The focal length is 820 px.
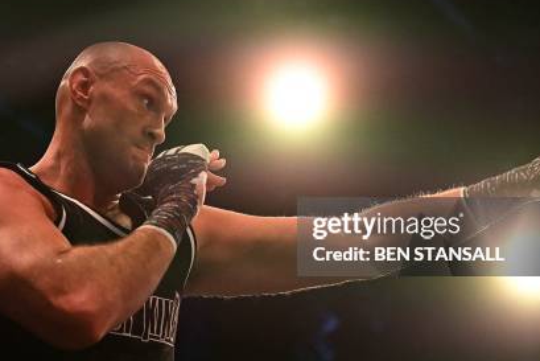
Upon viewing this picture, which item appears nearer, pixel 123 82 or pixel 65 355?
pixel 65 355

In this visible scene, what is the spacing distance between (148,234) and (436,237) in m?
1.47

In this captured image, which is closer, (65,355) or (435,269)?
(65,355)

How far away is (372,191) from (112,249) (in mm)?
4067

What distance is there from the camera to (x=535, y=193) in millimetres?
2794

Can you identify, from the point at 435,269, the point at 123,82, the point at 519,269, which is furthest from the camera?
the point at 519,269

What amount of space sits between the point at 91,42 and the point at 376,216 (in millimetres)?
3102

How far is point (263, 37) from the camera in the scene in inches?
234

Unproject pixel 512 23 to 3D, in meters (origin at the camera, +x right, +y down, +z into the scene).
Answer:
(1.69, -1.10, 5.78)

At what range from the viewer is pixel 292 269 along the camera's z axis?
2.92 metres

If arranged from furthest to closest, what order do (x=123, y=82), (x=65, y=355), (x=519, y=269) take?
1. (x=519, y=269)
2. (x=123, y=82)
3. (x=65, y=355)

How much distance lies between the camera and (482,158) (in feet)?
19.1

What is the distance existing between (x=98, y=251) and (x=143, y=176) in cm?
59

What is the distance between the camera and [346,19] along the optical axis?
5.93 m

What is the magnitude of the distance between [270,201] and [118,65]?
3.40m

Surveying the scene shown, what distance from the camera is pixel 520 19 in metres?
5.77

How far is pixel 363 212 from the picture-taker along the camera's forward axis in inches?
123

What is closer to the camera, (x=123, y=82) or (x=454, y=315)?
(x=123, y=82)

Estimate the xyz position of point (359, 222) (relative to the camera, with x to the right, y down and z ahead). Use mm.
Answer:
(335, 157, 3103)

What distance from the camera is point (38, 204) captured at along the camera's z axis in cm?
209

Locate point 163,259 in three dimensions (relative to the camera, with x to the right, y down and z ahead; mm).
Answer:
(-269, 199, 2059)

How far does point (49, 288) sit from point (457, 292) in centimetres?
449

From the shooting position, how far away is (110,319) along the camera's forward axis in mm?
1907
